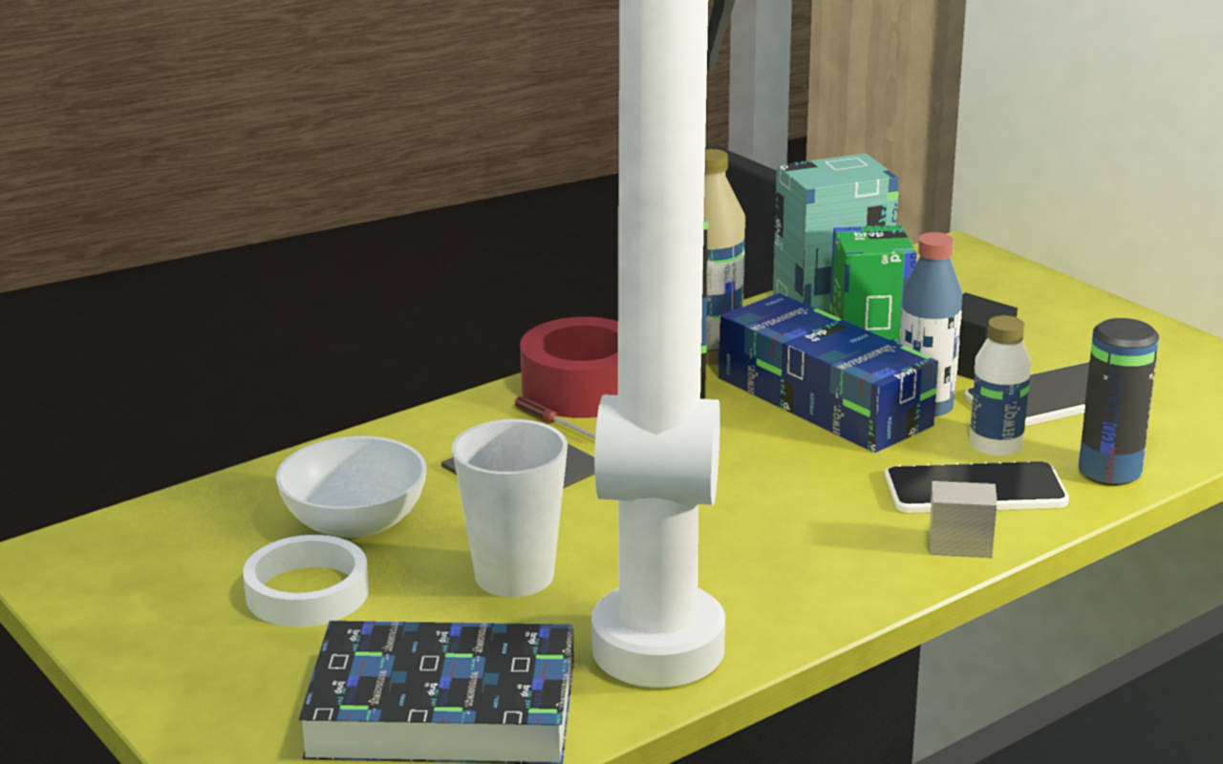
The estimated depth of the box at (x=828, y=371) from the camera is 1.73 m.
Between point (x=697, y=53) and the can at (x=1118, y=400), the one lying at greater depth is the can at (x=1118, y=400).
In this image, the depth of point (x=917, y=204) is roughly 3.13 m.
Measured point to point, the box at (x=828, y=371) and the can at (x=1118, y=400) are 0.25 m apart.
Out of the phone at (x=1007, y=478) and point (x=3, y=701), closest to the camera is the phone at (x=1007, y=478).
Point (x=910, y=144) is at a depth of 3.11 m.
Between point (x=877, y=488) and point (x=544, y=700), the one closer to the camera is point (x=544, y=700).
The z-distance from the camera to point (x=454, y=471) is 1.69 m.
